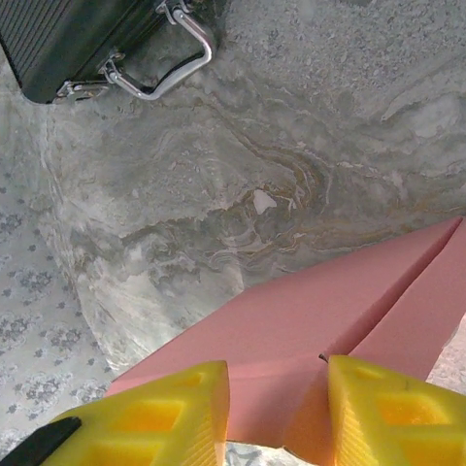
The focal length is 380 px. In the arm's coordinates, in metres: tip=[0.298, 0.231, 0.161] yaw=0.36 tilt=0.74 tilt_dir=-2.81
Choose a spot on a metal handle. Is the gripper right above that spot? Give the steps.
Metal handle: at (179, 15)
Where the gripper would land: (345, 319)
Offset right in the picture: about -0.171 m
Offset up in the picture: about 0.100 m
Picture right, in the arm's axes = (cos(yaw), sin(yaw)) = (cos(0.36), sin(0.36)) = (0.936, 0.352)
Picture up, in the arm's axes = (-sin(yaw), cos(yaw)) = (-0.352, 0.936)
Move = offset right * picture right + offset up * picture up = -0.171 * (0.936, 0.352) + 0.100 * (-0.352, 0.936) = (-0.195, 0.033) m
Goal = tip + move = (0.298, 0.231) + (-0.195, 0.033) = (0.103, 0.264) m
Length of the move = sqrt((-0.195)^2 + 0.033^2) = 0.198 m
Lined up (within 0.02 m)? 0.198 >= 0.02, so no
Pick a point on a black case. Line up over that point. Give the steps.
Black case: at (55, 41)
Where the gripper would land: (345, 319)
Offset right in the picture: about -0.267 m
Offset up in the picture: about 0.090 m
Picture right, in the arm's axes = (cos(yaw), sin(yaw)) = (cos(0.36), sin(0.36)) = (0.936, 0.352)
Picture up, in the arm's axes = (-sin(yaw), cos(yaw)) = (-0.352, 0.936)
Move = offset right * picture right + offset up * picture up = -0.267 * (0.936, 0.352) + 0.090 * (-0.352, 0.936) = (-0.282, -0.010) m
Goal = tip + move = (0.298, 0.231) + (-0.282, -0.010) = (0.016, 0.221) m
Length of the move = sqrt((-0.282)^2 + (-0.010)^2) = 0.282 m
Already lined up (within 0.02 m)? 0.282 >= 0.02, so no
